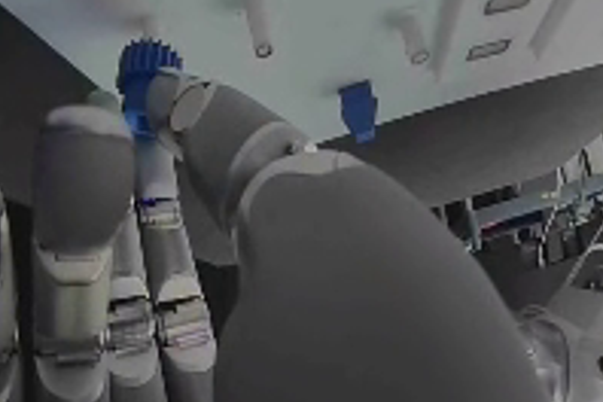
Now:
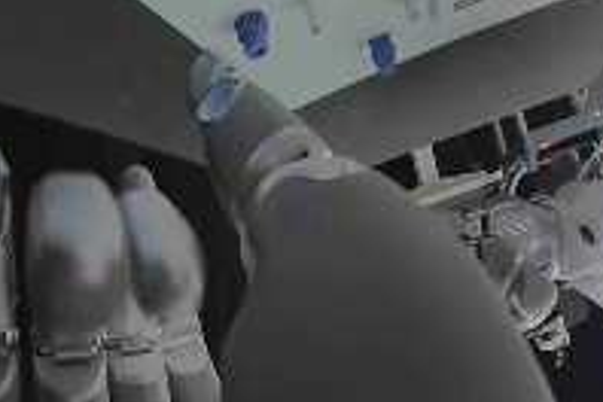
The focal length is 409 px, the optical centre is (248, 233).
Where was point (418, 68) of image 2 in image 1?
[399, 133]
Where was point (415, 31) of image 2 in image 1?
[410, 82]
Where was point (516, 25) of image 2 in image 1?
[520, 94]
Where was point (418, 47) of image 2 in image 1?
[407, 106]
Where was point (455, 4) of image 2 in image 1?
[471, 50]
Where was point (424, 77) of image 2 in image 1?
[402, 144]
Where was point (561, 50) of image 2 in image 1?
[553, 130]
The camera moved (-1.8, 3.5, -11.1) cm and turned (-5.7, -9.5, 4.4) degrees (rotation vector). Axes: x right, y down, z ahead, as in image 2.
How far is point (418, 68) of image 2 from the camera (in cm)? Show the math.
Same point in image 1: (399, 133)
Lens distortion: too large to triangulate
Estimated depth ≈ 38.6 cm
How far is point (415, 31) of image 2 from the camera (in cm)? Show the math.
Same point in image 1: (410, 82)
Lens distortion: too large to triangulate
Estimated depth ≈ 30.8 cm
